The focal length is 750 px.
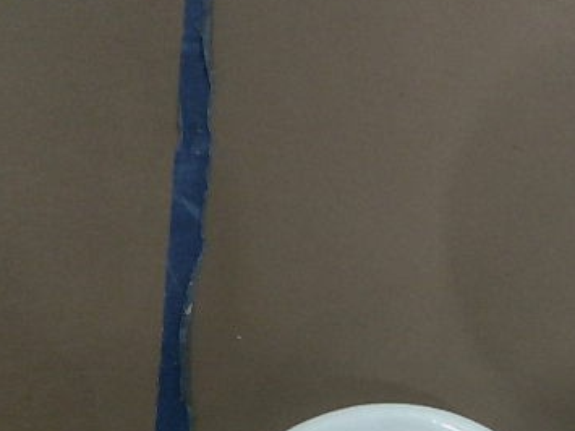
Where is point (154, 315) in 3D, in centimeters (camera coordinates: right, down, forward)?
(-3.5, 2.6, 20.0)

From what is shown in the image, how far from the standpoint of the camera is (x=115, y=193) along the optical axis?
0.205m

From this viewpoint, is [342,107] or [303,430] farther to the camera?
[342,107]

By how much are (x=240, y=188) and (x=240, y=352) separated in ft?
0.144

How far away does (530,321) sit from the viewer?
0.201m

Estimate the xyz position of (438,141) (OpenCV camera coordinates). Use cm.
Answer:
(4.2, -2.1, 20.8)

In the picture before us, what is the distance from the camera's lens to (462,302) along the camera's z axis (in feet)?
0.662

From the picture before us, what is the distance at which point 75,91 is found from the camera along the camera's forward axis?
0.209 m

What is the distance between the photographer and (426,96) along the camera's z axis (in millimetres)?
210

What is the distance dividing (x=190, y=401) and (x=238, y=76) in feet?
0.288

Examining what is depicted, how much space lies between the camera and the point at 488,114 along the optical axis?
0.686 feet

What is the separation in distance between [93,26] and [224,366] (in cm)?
9.8

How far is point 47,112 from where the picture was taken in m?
0.208

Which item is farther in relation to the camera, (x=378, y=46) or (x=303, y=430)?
(x=378, y=46)

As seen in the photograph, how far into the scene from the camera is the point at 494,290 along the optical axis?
0.202 meters

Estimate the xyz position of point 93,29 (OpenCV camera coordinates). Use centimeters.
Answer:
(-5.2, -4.9, 21.1)

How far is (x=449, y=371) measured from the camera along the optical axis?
7.83 inches

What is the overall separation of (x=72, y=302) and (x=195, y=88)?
6.5 cm

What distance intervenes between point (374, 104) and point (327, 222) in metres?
0.036

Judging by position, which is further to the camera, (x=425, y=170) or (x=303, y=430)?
(x=425, y=170)

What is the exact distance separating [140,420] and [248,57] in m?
0.101
